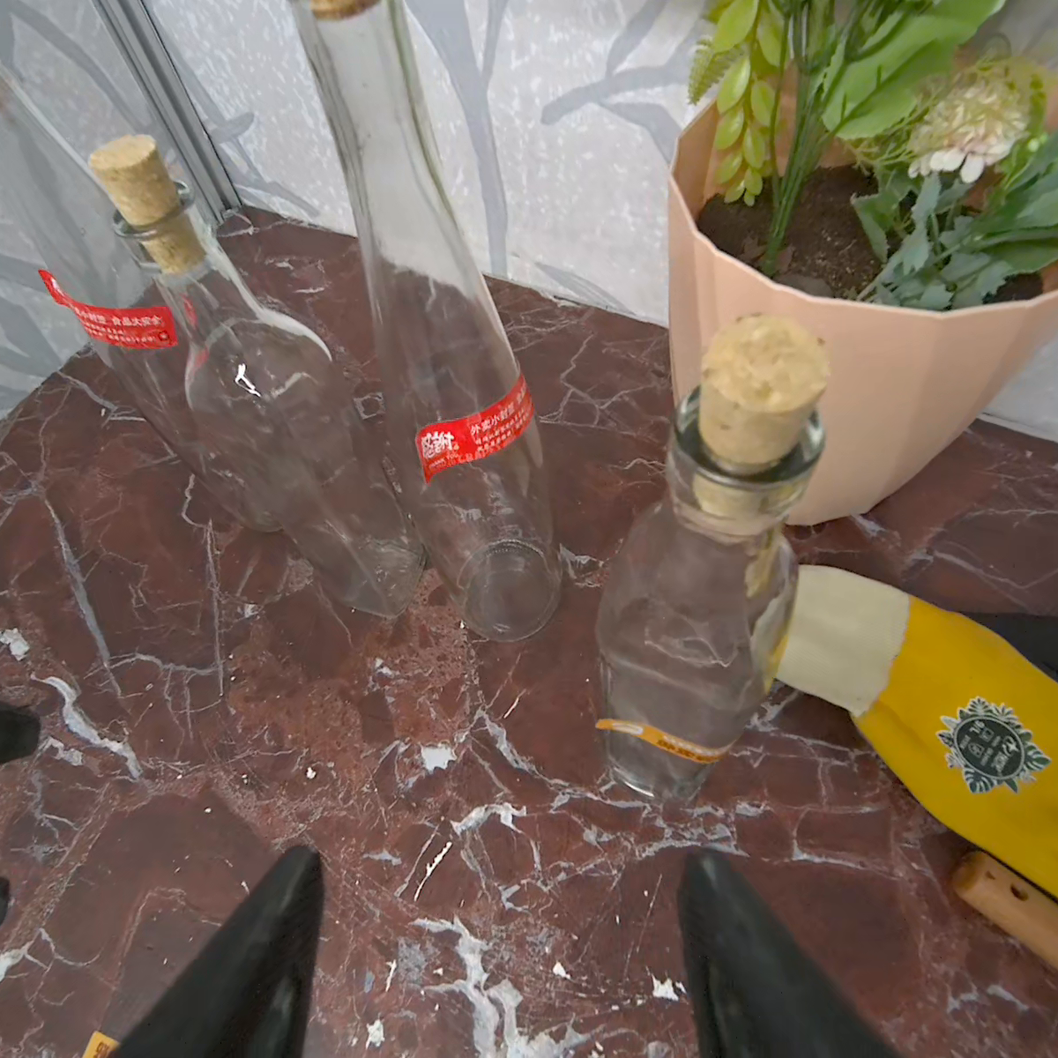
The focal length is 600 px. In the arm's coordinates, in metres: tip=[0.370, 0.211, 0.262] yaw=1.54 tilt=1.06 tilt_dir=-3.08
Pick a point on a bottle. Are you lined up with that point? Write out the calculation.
Bottle: pixel (687, 622)
Where the gripper would land, going straight down: (580, 933)
Error right in the picture ≈ 0.044 m
Error up in the picture ≈ 0.063 m
Picture right, in the arm's axes = (cos(yaw), sin(yaw)) = (cos(1.54), sin(1.54)) = (0.031, 1.000)
Picture up, in the arm's axes = (-sin(yaw), cos(yaw)) = (-1.000, 0.031)
Move = error right × picture right + error up × picture up = 0.044 × (0.031, 1.000) + 0.063 × (-1.000, 0.031) = (-0.062, 0.046) m
Goal = tip + move = (0.370, 0.211) + (-0.062, 0.046) = (0.308, 0.257) m
Length of the move = √((-0.062)² + 0.046²) = 0.077 m
Lined up (within 0.02 m)? 0.077 ≥ 0.02, so no
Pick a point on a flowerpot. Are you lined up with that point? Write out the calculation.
Flowerpot: pixel (890, 383)
Where the gripper would land, going straight down: (580, 933)
Error right in the picture ≈ 0.154 m
Error up in the picture ≈ 0.185 m
Picture right, in the arm's axes = (cos(yaw), sin(yaw)) = (cos(1.54), sin(1.54)) = (0.031, 1.000)
Picture up, in the arm's axes = (-sin(yaw), cos(yaw)) = (-1.000, 0.031)
Move = error right × picture right + error up × picture up = 0.154 × (0.031, 1.000) + 0.185 × (-1.000, 0.031) = (-0.180, 0.160) m
Goal = tip + move = (0.370, 0.211) + (-0.180, 0.160) = (0.190, 0.371) m
Length of the move = √((-0.180)² + 0.160²) = 0.241 m
Lined up (within 0.02 m)? 0.241 ≥ 0.02, so no
